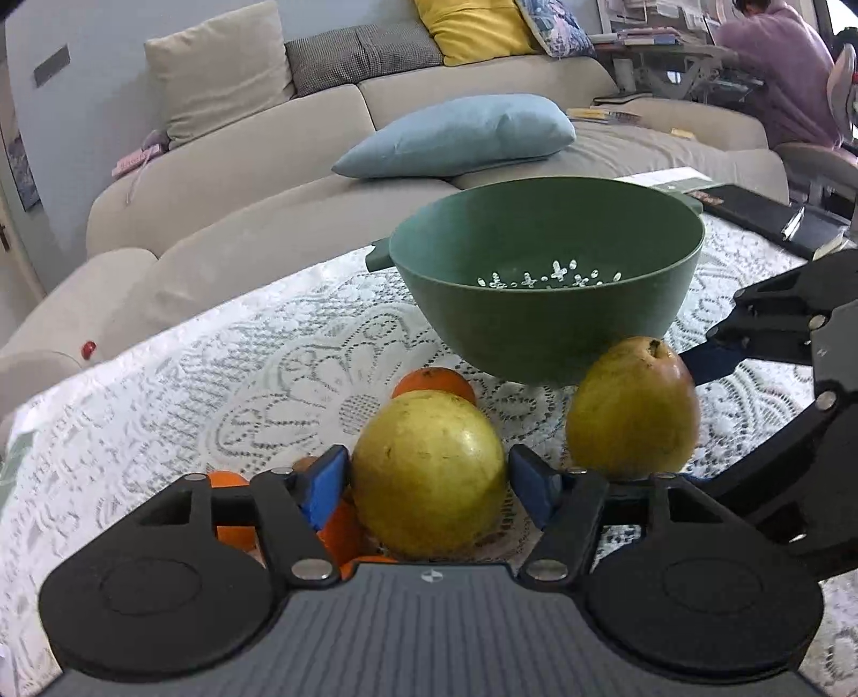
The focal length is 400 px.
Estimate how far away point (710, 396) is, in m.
0.190
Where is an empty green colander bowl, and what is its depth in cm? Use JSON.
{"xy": [546, 236], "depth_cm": 31.5}
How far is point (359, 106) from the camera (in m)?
1.010
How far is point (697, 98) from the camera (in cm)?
114.0
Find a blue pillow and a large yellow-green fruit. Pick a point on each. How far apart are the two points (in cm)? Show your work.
Blue pillow: at (460, 134), depth: about 62.5 cm
Large yellow-green fruit: at (429, 472), depth: about 12.6 cm
Offset across the image: about 43.4 cm
Depth offset = 62.5 - 12.6 = 49.9 cm
Total distance = sqrt(offset across the image^2 + depth offset^2) = sqrt(43.4^2 + 49.9^2) = 66.1 cm
